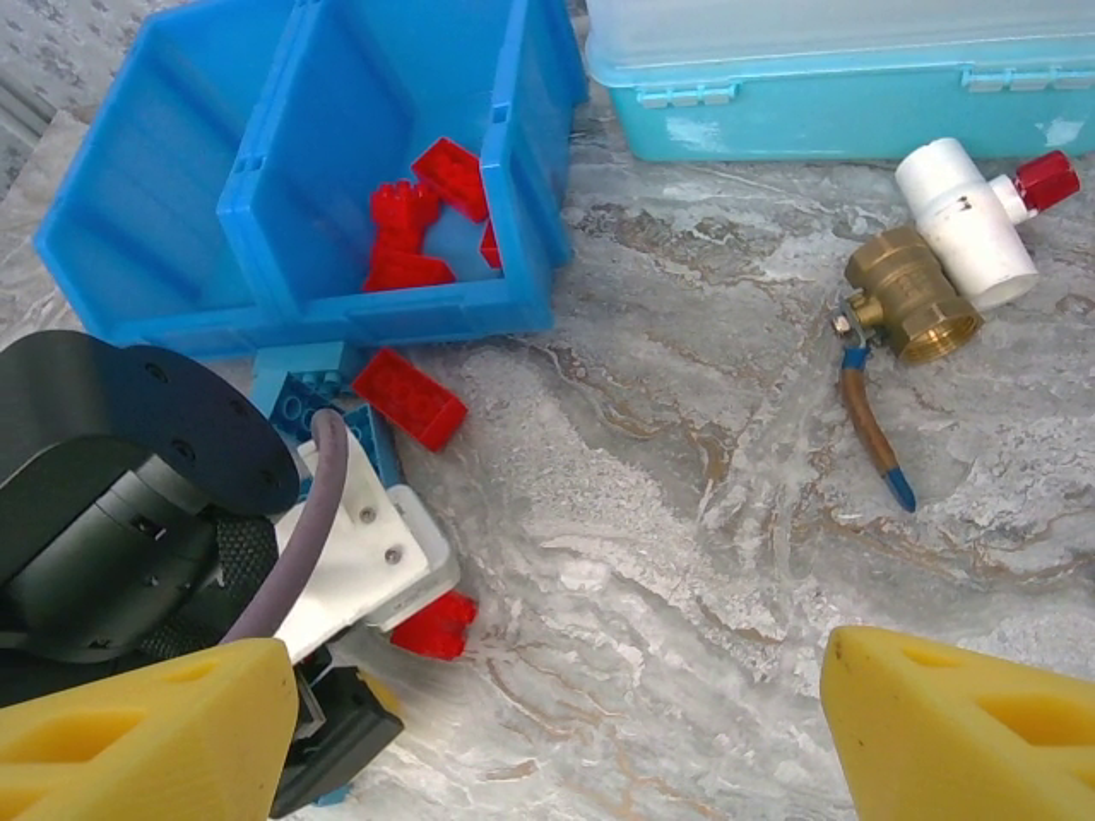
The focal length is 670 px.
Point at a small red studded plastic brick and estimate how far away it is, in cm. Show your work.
Location: (394, 385)
Edges: (394, 421), (427, 375)
Size in the image = √((427 − 394)² + (421 − 375)²) = 57 px
Physical size ≈ 3.2 cm
Distance = focal length × physical size ÷ size in the image = 670 × 3.2 ÷ 57 = 37.6 cm
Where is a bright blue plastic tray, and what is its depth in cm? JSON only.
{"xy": [233, 223], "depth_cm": 35.0}
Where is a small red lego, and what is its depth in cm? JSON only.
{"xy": [435, 631], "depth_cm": 31.1}
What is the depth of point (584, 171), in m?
0.434
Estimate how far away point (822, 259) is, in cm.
35.5
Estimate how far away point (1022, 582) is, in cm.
26.7
